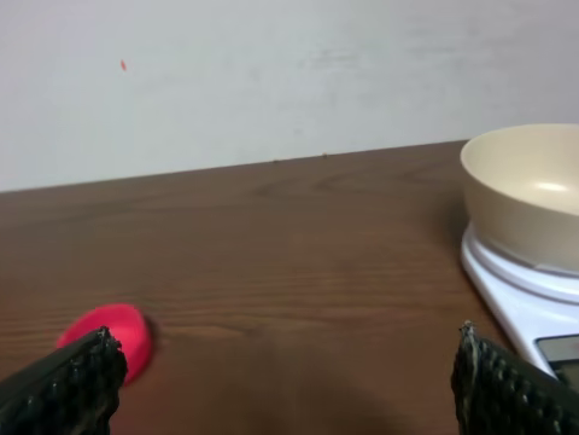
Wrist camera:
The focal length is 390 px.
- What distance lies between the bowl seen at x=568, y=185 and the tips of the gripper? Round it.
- About 38 centimeters.
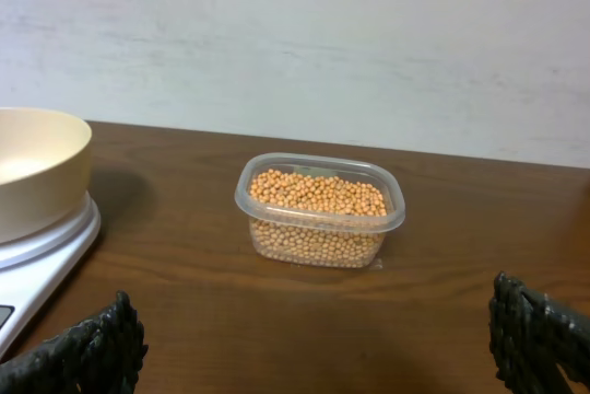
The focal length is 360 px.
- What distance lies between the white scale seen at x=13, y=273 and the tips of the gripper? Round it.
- About 29 centimeters.
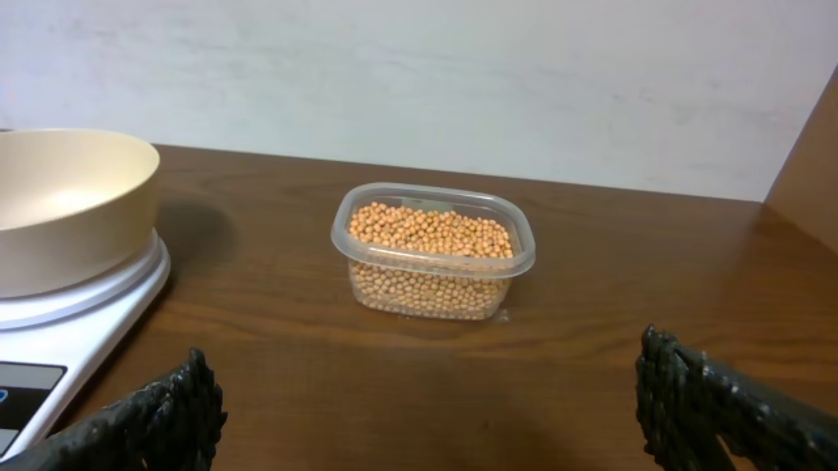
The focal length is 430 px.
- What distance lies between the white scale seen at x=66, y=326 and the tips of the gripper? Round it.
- About 29 centimeters.
